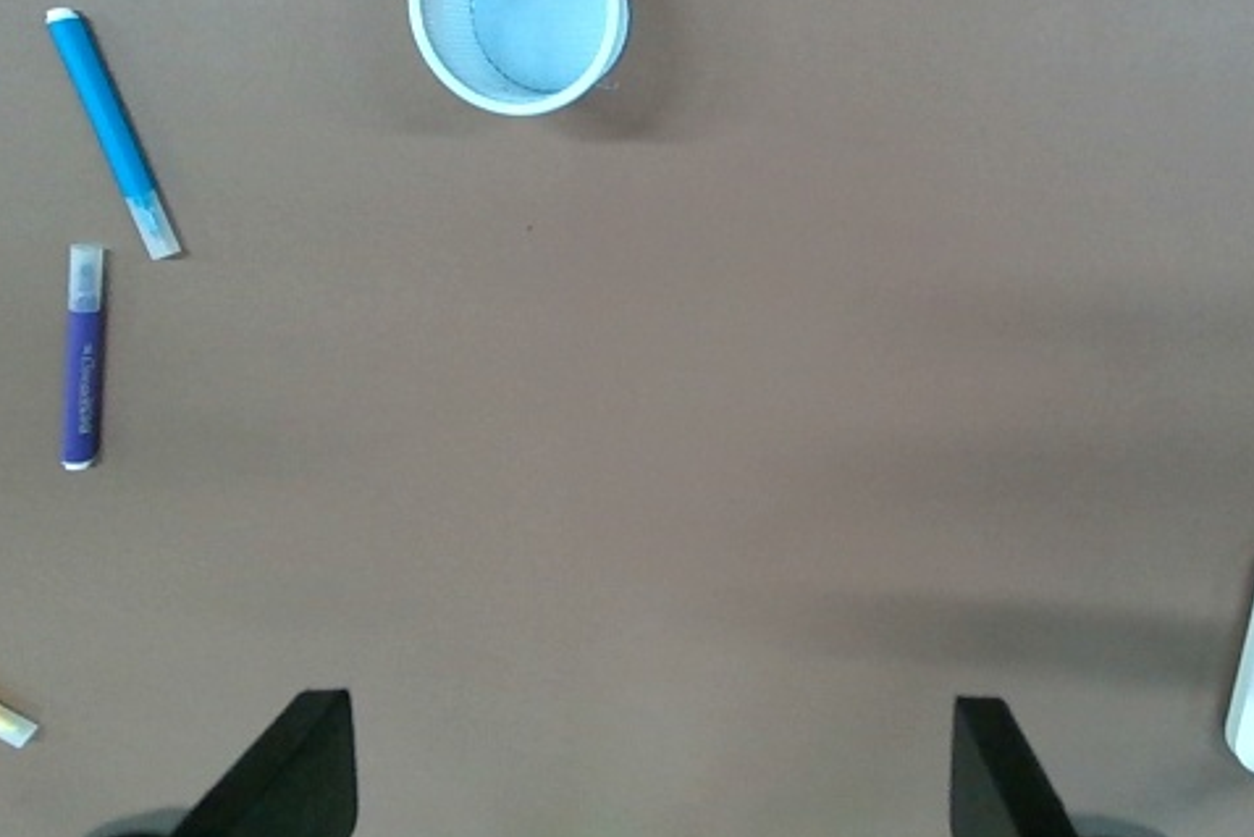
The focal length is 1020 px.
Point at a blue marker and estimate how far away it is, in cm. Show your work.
Pixel: (72, 32)
Endpoints: (60, 9), (169, 256)
Size in pixels = √((169 - 60)² + (256 - 9)²) = 270 px
Physical size ≈ 13.2 cm
Depth = focal length × physical size / size in pixels = 1020 × 13.2 / 270 = 49.9 cm
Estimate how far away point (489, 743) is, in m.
0.645
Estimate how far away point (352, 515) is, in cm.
59.9
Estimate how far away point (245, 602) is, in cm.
61.4
